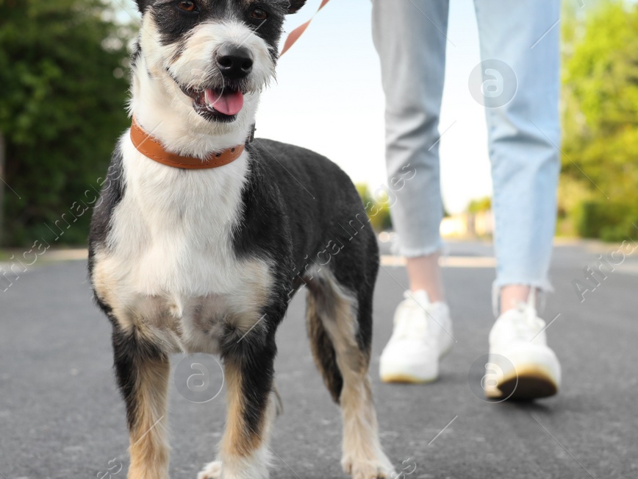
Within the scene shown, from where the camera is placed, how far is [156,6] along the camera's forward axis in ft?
9.18

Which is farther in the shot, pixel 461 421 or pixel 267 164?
pixel 461 421

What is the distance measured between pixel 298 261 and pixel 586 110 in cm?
4208

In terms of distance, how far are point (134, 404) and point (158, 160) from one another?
659 mm

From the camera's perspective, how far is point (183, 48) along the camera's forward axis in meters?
2.66

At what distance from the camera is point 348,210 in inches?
141

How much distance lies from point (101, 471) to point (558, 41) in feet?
8.37

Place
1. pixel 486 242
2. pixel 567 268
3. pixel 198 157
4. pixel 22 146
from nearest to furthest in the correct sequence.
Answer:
pixel 198 157, pixel 567 268, pixel 22 146, pixel 486 242

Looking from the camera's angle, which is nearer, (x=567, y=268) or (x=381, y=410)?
(x=381, y=410)

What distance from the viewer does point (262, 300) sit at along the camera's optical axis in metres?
2.69

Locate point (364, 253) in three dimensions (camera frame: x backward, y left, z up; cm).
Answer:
(-352, -16, -5)

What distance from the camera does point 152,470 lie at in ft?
8.75

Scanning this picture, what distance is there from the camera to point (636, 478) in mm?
3117

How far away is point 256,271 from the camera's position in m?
2.70

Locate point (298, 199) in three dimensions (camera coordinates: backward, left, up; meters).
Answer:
(-3.14, 0.06, 0.12)

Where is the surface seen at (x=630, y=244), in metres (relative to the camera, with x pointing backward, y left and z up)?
(-28.76, -8.93, -0.15)

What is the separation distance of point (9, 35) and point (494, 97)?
748 inches

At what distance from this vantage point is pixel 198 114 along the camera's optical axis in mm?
2653

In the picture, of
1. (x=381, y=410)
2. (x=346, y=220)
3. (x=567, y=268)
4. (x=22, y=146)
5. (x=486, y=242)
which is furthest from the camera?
(x=486, y=242)

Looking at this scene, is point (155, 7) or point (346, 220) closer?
point (155, 7)

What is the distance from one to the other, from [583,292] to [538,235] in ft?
23.7

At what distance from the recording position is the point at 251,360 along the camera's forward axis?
2704 mm

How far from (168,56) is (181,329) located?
2.37 ft
